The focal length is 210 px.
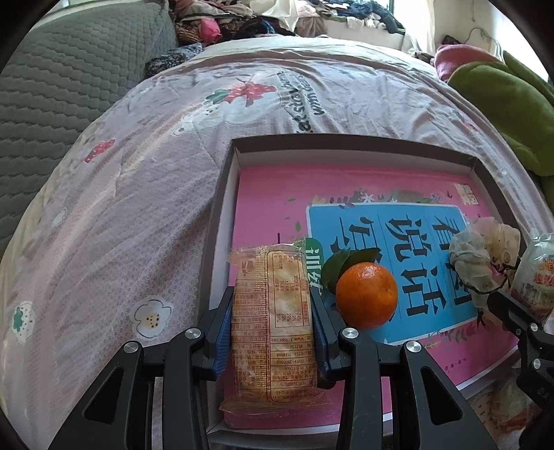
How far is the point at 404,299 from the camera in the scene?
0.12 metres

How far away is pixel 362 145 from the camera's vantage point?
181 millimetres

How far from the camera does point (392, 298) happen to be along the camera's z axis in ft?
0.34

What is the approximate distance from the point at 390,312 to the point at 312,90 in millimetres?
337

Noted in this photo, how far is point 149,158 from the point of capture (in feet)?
0.72

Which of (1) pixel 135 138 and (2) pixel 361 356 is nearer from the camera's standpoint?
(2) pixel 361 356

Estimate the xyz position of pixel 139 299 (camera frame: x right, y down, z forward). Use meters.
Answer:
(-0.100, 0.046, 0.133)

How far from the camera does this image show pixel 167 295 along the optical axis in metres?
0.14

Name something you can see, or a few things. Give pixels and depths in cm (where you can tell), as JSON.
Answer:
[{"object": "crumpled wrapper", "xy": [484, 258]}, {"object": "tangerine", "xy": [365, 294], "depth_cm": 10.3}, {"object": "flat orange cracker pack", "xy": [273, 323], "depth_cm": 9.3}]

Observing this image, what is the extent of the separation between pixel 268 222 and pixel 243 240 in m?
0.03

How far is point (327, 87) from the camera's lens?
0.969ft

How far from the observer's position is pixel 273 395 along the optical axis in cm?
7.6

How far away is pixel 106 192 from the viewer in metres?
0.20

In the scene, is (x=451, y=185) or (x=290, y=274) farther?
(x=451, y=185)

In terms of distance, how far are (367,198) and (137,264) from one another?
20.1cm

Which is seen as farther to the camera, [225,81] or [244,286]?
[225,81]

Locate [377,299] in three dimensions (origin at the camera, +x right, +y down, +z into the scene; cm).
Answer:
(5.6, 3.3, 10.1)

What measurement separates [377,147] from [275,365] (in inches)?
7.97
